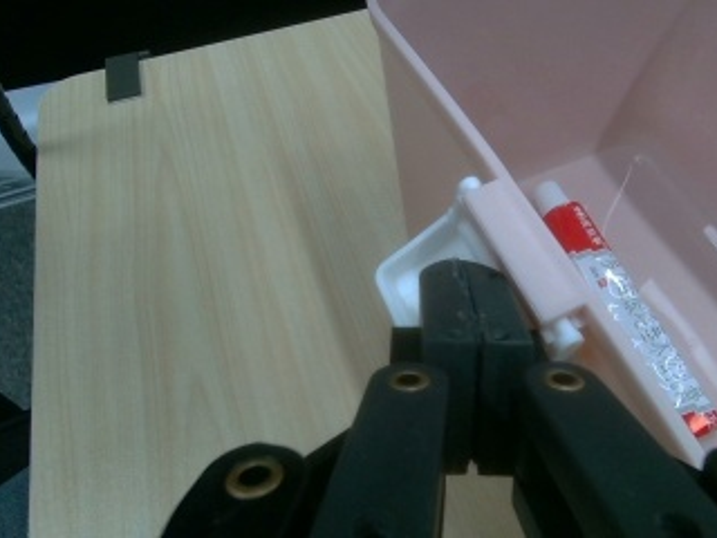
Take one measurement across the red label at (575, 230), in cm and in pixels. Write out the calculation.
Real span ≈ 2.4 cm
Edges: (559, 207), (588, 249)
Span in pixels = √((588 - 559)² + (249 - 207)²) = 51 px
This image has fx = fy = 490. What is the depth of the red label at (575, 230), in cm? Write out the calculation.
Distance from the camera = focal length × real span / span in pixels = 490 × 2.4 / 51 = 23.1 cm
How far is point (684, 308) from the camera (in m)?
0.224
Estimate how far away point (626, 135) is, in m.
0.268
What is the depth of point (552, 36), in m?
0.202
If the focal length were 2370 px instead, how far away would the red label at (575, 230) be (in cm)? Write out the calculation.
Distance from the camera = focal length × real span / span in pixels = 2370 × 2.4 / 51 = 111.5 cm
